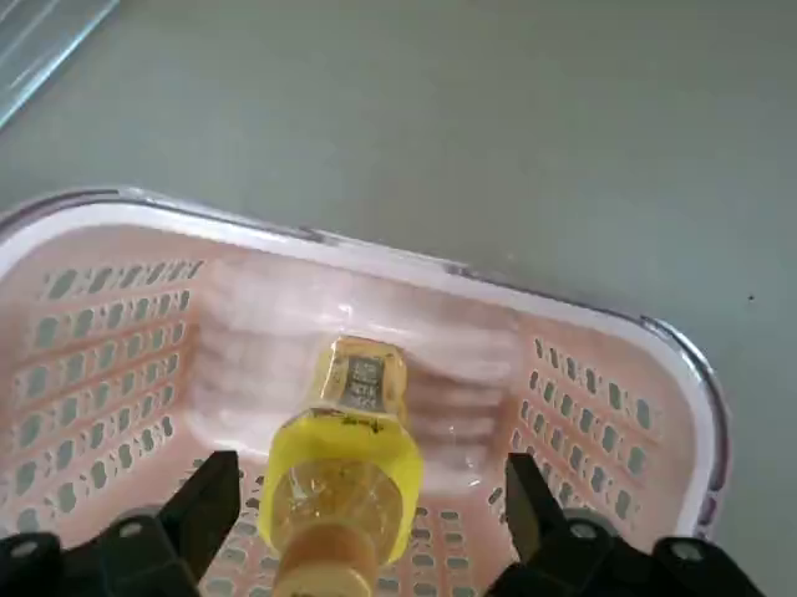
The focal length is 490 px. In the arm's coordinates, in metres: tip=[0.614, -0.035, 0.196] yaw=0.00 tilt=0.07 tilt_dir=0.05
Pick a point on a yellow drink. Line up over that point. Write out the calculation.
Yellow drink: pixel (338, 478)
Going straight down, the gripper lands at: (375, 423)
Offset right in the picture ≈ -0.012 m
Offset up in the picture ≈ -0.010 m
Picture right, in the arm's axes = (cos(yaw), sin(yaw)) = (cos(0.00), sin(0.00)) = (1.000, 0.000)
Picture up, in the arm's axes = (-sin(yaw), cos(yaw)) = (0.000, 1.000)
Move = offset right × picture right + offset up × picture up = -0.012 × (1.000, 0.000) + (-0.010) × (0.000, 1.000) = (-0.012, -0.010) m
New position = tip + move = (0.614, -0.035) + (-0.012, -0.010) = (0.602, -0.045) m
Length of the move = √((-0.012)² + (-0.010)²) = 0.016 m
Lined up before the move (within 0.02 m)? 0.016 < 0.02, so yes
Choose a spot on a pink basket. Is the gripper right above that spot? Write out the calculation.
Pink basket: pixel (597, 411)
Going straight down, the gripper lands at: (375, 423)
Offset right in the picture ≈ 0.116 m
Offset up in the picture ≈ -0.017 m, after correcting for the viewing angle (in raw pixels, the point is above the landing spot)
Picture right, in the arm's axes = (cos(yaw), sin(yaw)) = (cos(0.00), sin(0.00)) = (1.000, 0.000)
Picture up, in the arm's axes = (-sin(yaw), cos(yaw)) = (0.000, 1.000)
Move = offset right × picture right + offset up × picture up = 0.116 × (1.000, 0.000) + (-0.017) × (0.000, 1.000) = (0.116, -0.017) m
New position = tip + move = (0.614, -0.035) + (0.116, -0.017) = (0.730, -0.052) m
Length of the move = √(0.116² + (-0.017)²) = 0.117 m
Lined up (within 0.02 m)? 0.117 ≥ 0.02, so no
